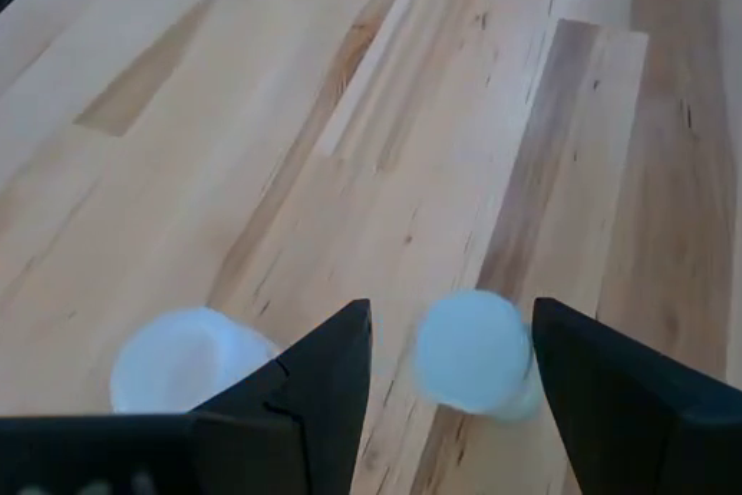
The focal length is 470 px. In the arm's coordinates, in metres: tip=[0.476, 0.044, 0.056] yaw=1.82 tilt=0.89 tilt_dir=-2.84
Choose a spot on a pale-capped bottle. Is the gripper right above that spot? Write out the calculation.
Pale-capped bottle: pixel (475, 355)
Where the gripper would land: (457, 319)
Offset right in the image: about 0.004 m
Offset up in the image: about -0.009 m
Image right, in the arm's axes = (cos(yaw), sin(yaw)) = (cos(1.82), sin(1.82)) = (-0.247, 0.969)
Image up, in the arm's axes = (-sin(yaw), cos(yaw)) = (-0.969, -0.247)
Move = offset right * image right + offset up * image up = 0.004 * (-0.247, 0.969) + (-0.009) * (-0.969, -0.247) = (0.008, 0.006) m
New position = tip + move = (0.476, 0.044) + (0.008, 0.006) = (0.484, 0.050) m
Length of the move = sqrt(0.008^2 + 0.006^2) = 0.010 m
Lined up (within 0.02 m)? 0.010 < 0.02, so yes
